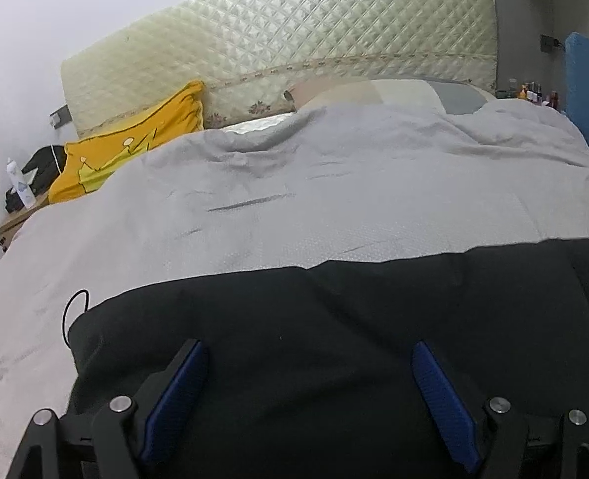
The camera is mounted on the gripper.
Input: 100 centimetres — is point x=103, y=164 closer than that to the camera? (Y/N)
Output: Y
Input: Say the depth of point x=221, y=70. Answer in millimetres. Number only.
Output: 903
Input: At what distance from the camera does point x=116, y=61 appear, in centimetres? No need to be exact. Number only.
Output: 83
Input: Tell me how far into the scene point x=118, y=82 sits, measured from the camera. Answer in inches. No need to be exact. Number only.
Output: 34
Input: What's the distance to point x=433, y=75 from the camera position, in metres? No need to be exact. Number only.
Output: 0.92
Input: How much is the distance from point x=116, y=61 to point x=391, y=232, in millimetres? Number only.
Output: 1106
